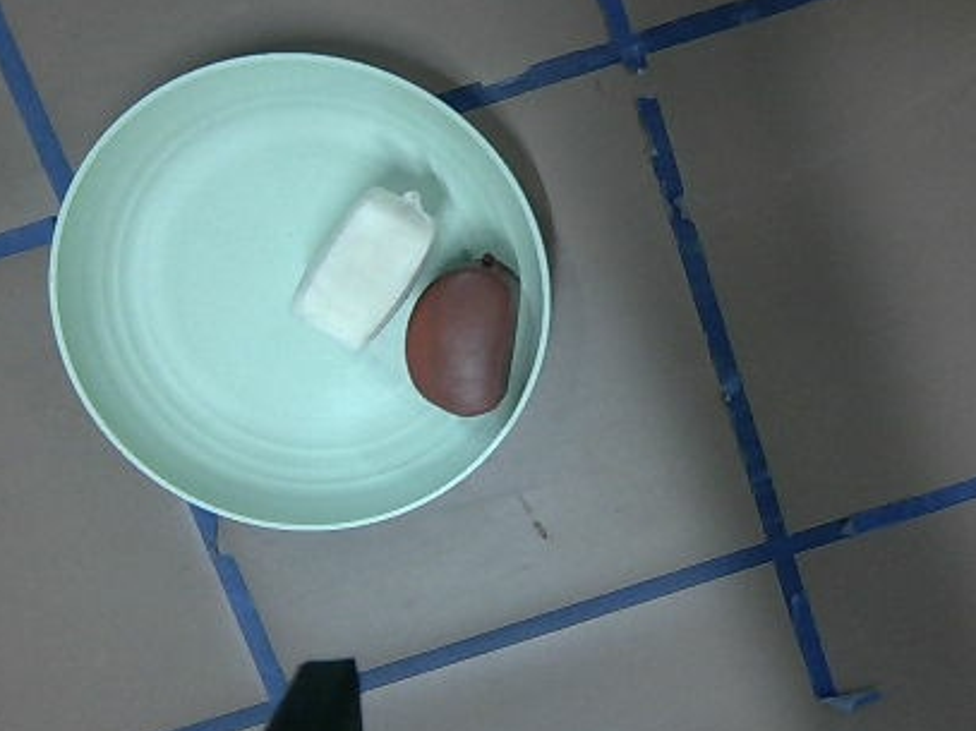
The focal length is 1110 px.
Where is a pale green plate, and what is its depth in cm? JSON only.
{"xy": [202, 204], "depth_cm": 46.2}
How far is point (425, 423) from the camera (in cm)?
48.3
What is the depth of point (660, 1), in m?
0.464
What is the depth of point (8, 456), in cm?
48.1
